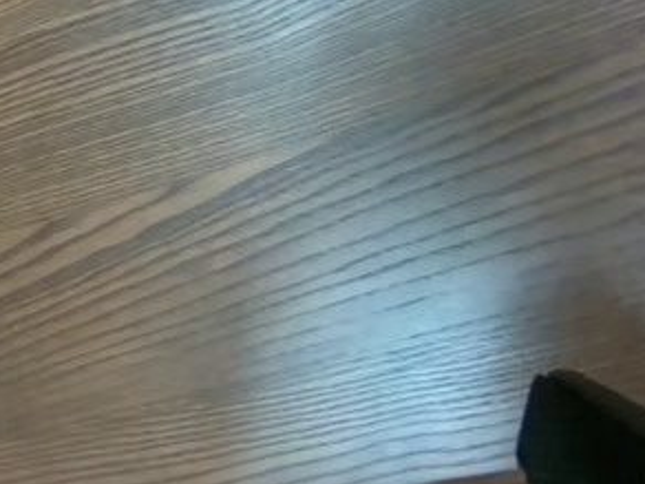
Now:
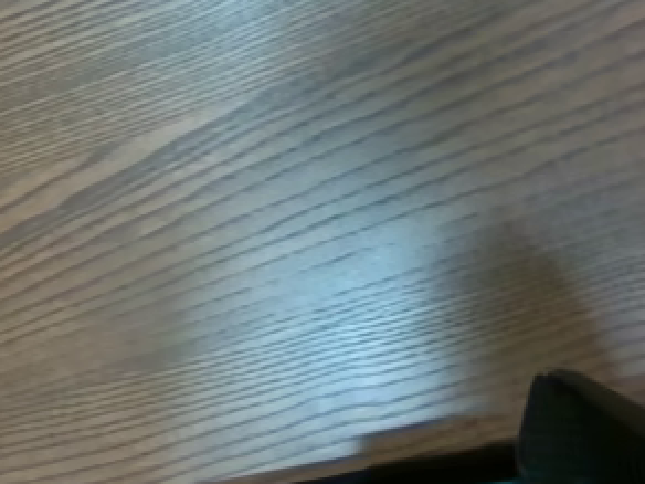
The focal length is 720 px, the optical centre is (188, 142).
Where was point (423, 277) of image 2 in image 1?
[500, 324]
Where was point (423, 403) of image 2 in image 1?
[498, 452]
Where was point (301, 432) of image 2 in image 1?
[370, 474]
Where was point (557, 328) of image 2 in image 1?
[642, 383]
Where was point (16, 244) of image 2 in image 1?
[90, 272]
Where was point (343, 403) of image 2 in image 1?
[415, 447]
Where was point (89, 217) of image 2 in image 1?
[163, 249]
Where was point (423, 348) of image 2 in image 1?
[499, 396]
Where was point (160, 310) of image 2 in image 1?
[229, 344]
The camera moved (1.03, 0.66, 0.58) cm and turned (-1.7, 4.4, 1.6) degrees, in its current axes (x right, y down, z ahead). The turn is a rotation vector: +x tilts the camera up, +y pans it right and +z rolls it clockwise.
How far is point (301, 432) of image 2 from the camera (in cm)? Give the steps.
Match in image 1: (370, 474)
Lens distortion: small
With the camera's turn undone = (370, 474) rotated by (1.7, -4.4, -1.6) degrees = (319, 439)
Parallax in x = 319 - 301 = 18 px
Pixels from centre = 319 - 188 = 131 px
Depth = (focal length × move right - pixels from centre × move ahead) / parallax = (720 × 1.03 - 131 × 0.58) / 18 = (741.6 - 75.98) / 18 = 665.62 / 18 = 37.0 cm
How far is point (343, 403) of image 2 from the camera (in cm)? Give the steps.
Match in image 1: (415, 447)
Lens distortion: small
With the camera's turn undone = (415, 447) rotated by (1.7, -4.4, -1.6) degrees = (361, 411)
Parallax in x = 361 - 343 = 18 px
Pixels from centre = 361 - 188 = 173 px
Depth = (focal length × move right - pixels from centre × move ahead) / parallax = (720 × 1.03 - 173 × 0.58) / 18 = (741.6 - 100.34) / 18 = 641.26 / 18 = 35.6 cm
